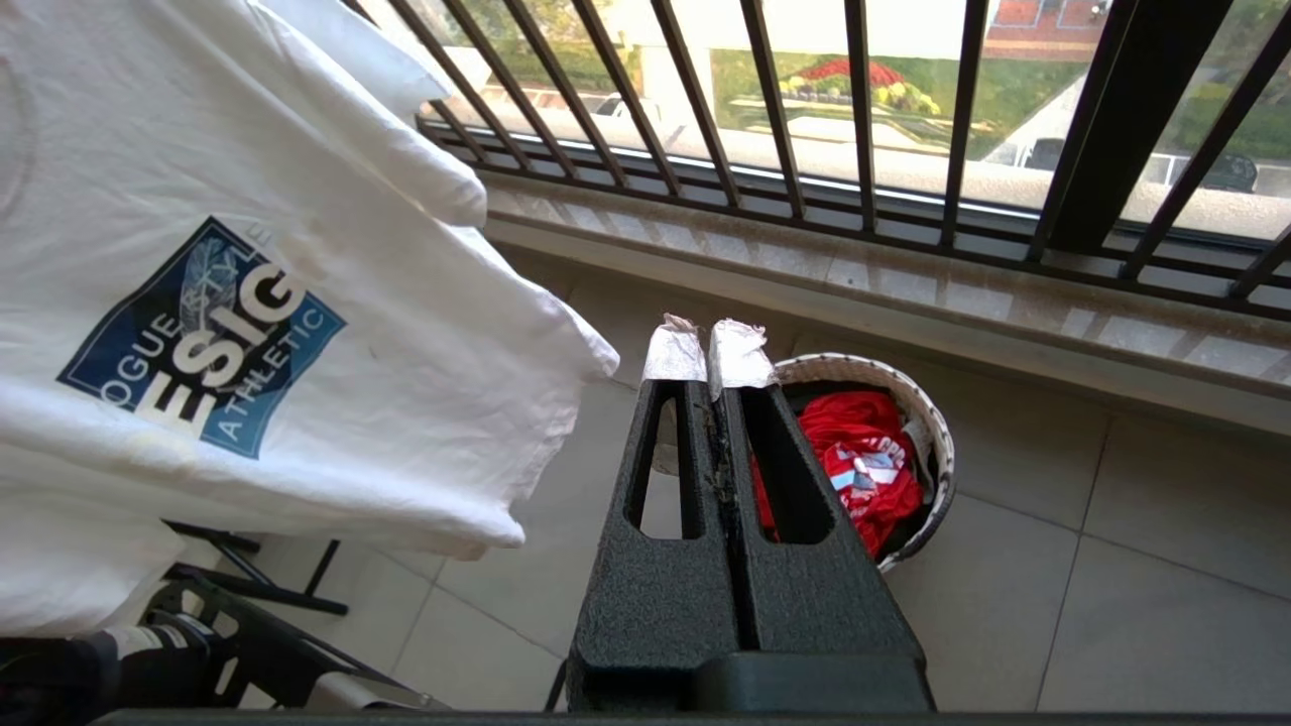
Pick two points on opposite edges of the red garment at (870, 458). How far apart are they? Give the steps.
Actual size: about 21.8 cm
Endpoints: (836, 393), (901, 518)
Apparent size = sqrt((901 - 836)^2 + (518 - 393)^2) = 141 px
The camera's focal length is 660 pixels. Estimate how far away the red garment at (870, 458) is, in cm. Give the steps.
Depth = focal length * actual size / apparent size = 660 * 21.8 / 141 = 102.0 cm
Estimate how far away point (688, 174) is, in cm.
126.8
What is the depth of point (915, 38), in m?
0.880
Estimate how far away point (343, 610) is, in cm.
148.9
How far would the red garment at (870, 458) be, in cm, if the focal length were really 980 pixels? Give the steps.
Depth = focal length * actual size / apparent size = 980 * 21.8 / 141 = 151.5 cm
